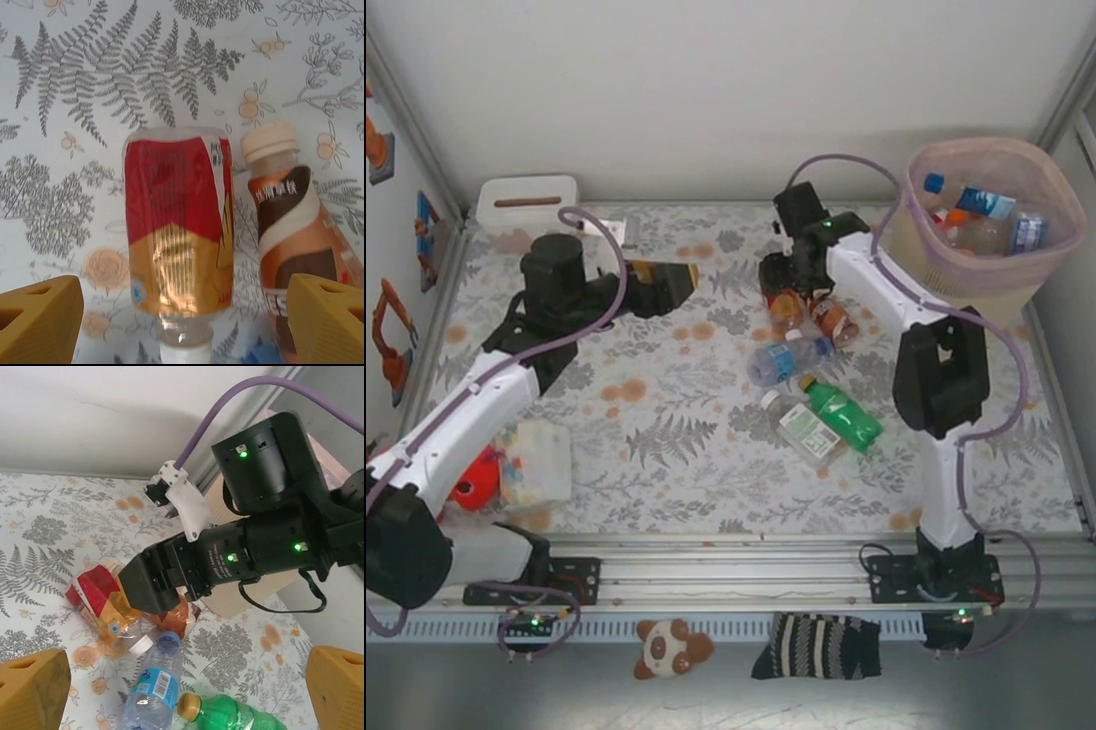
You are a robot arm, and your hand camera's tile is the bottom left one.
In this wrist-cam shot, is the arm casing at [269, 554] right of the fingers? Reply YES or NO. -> YES
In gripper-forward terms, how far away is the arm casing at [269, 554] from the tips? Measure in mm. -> 153
